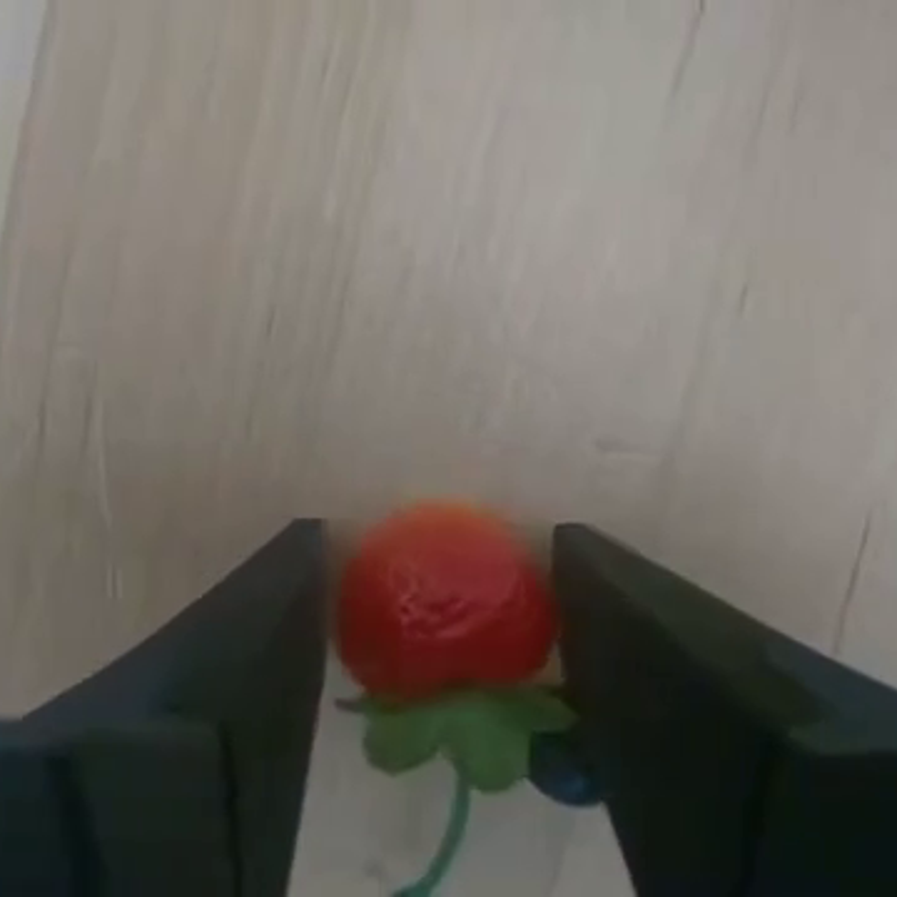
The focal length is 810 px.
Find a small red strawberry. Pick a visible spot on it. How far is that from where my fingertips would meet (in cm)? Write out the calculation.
Where the fingertips would meet: at (437, 581), depth ≈ 10.9 cm
Small red strawberry: at (447, 601), depth ≈ 9.9 cm
Ahead = object depth − fingertip depth = 9.9 − 10.9 = -1.0 cm
Right of the fingertips ≈ 0.0 cm
Down from the fingertips ≈ 0.1 cm
Straight-line distance = √(ahead² + right² + down²) = √((-1.0)² + 0.0² + 0.1²) = 1.0 cm
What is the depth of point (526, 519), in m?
0.11
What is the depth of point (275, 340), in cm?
10.8
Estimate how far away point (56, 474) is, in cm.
10.9
